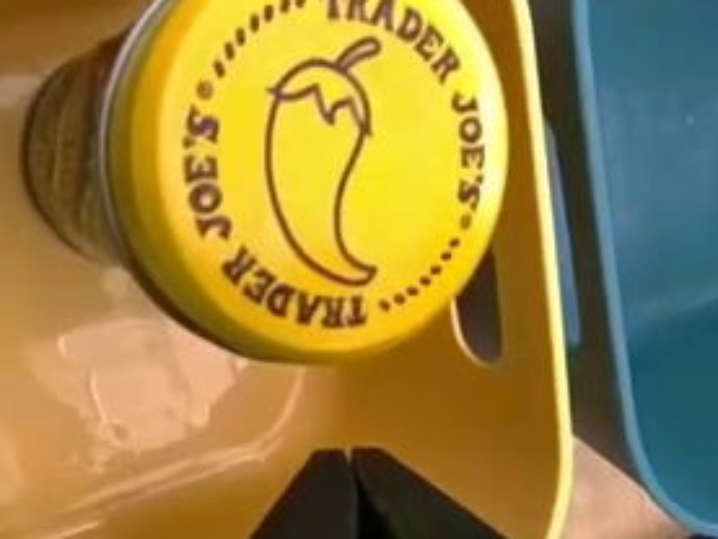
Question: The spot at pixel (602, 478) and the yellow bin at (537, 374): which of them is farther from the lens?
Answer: the spot at pixel (602, 478)

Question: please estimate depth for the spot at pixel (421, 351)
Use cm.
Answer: 19.2 centimeters

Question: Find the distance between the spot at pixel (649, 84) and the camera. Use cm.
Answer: 26.2 centimeters

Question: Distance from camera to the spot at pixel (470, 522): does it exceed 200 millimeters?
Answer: no

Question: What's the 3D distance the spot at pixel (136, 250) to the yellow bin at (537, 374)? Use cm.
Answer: 9.2 centimeters

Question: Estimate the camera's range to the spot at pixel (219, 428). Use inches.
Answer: 8.4 inches

